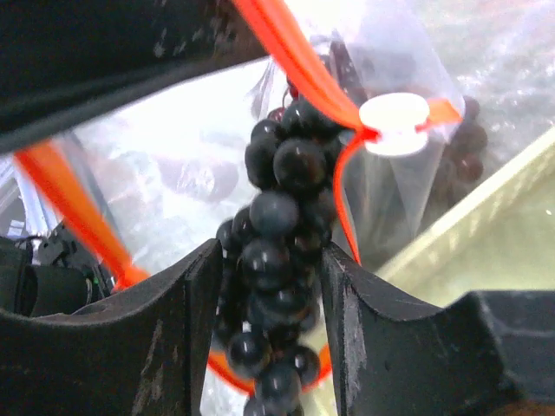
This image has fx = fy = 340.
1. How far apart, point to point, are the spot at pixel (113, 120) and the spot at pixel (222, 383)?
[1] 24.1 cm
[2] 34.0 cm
[2] 34.0 cm
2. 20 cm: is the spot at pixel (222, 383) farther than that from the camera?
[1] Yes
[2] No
[1] Yes
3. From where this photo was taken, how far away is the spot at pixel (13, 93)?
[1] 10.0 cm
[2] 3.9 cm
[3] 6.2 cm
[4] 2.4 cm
[3] 6.2 cm
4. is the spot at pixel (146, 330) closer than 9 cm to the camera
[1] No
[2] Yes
[2] Yes
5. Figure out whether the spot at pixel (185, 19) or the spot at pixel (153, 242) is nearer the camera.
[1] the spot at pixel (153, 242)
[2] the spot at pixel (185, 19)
[2] the spot at pixel (185, 19)
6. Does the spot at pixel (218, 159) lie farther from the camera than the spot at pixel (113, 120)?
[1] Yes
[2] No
[2] No
